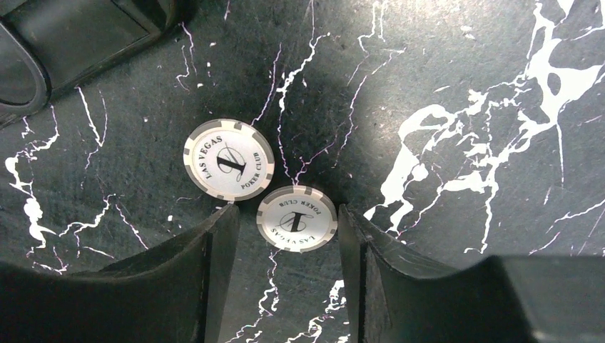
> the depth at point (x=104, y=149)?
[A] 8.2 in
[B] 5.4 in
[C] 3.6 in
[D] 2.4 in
B
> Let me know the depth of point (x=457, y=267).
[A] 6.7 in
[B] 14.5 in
A
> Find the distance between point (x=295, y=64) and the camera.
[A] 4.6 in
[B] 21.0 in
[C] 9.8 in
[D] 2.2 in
A
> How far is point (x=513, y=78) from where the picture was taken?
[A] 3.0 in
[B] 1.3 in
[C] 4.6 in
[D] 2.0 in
C
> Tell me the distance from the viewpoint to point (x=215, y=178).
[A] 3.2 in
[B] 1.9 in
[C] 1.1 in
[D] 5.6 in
D
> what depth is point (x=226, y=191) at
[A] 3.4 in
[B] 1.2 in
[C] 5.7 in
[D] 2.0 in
C
